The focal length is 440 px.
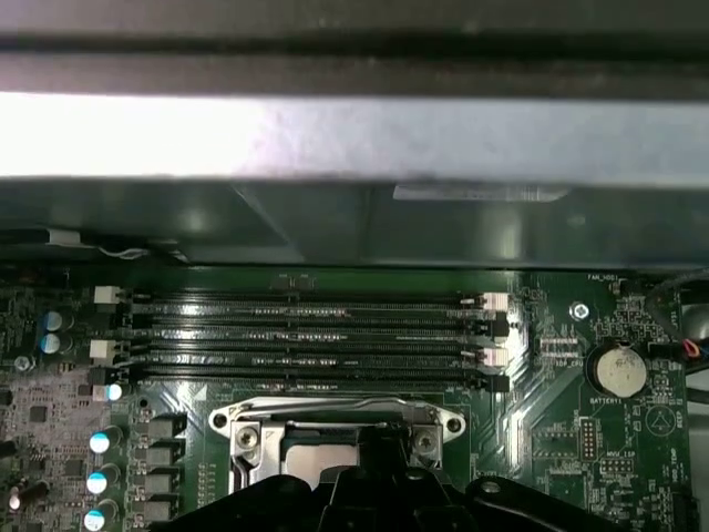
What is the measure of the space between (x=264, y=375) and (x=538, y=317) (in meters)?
0.116

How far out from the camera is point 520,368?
0.180 meters

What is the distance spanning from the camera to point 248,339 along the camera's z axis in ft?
0.589

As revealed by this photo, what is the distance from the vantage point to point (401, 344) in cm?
17.9

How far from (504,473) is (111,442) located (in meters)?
0.157

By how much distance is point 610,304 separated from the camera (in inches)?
7.19

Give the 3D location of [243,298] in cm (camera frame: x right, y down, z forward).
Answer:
(-4.5, 1.1, 18.1)

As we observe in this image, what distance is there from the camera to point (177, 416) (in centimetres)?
17.7

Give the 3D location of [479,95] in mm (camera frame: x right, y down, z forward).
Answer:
(10, -13, 33)

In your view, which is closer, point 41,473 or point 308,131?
point 308,131

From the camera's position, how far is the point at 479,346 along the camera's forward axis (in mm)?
170

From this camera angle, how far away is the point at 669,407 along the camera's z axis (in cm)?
17.9

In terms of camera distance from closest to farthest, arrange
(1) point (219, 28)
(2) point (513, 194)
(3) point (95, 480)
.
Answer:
(1) point (219, 28) → (2) point (513, 194) → (3) point (95, 480)

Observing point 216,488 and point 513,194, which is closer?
point 513,194

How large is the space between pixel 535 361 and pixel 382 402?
6.5cm

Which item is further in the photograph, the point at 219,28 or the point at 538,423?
the point at 538,423

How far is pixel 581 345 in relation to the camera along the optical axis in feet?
0.594

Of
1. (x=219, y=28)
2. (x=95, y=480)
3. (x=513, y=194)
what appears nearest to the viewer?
(x=219, y=28)

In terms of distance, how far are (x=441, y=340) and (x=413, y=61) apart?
154mm

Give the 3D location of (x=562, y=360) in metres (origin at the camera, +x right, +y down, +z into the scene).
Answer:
(0.086, 0.037, 0.180)

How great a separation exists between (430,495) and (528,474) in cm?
9.9

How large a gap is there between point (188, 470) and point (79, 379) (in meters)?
0.059

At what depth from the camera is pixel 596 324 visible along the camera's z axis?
18.2cm
